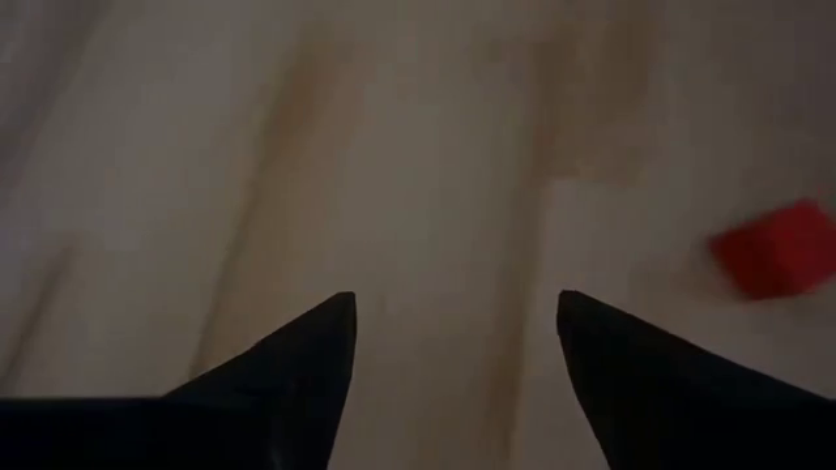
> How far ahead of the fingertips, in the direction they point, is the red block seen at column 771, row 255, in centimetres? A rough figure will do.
Roughly 5cm ahead of the tips.
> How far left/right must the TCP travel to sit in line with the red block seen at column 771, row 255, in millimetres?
Should be 126mm right.
